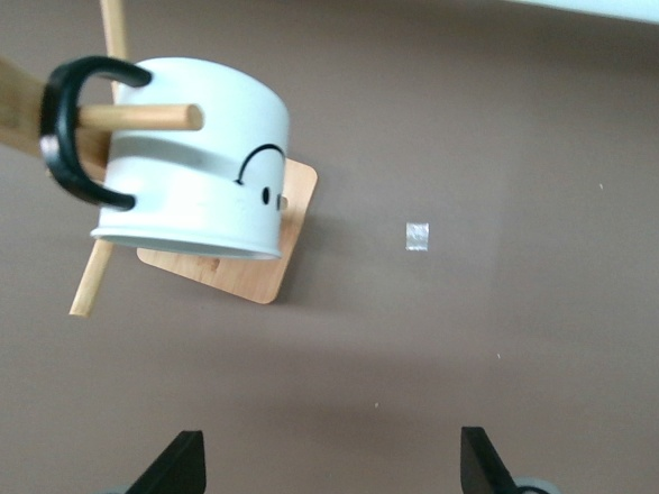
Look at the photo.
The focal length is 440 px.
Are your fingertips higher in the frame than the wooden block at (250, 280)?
No.
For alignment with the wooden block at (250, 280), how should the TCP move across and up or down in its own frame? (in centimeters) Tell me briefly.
You'd move 11.1 cm left and 2.9 cm up.
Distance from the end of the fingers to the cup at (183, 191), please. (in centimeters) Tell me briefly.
The cup is 12.4 cm away.
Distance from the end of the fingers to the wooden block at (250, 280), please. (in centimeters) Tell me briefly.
The wooden block at (250, 280) is 33.1 cm away.
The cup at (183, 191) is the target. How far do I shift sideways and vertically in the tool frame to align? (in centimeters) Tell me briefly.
It's 7.0 cm left and 9.6 cm up.
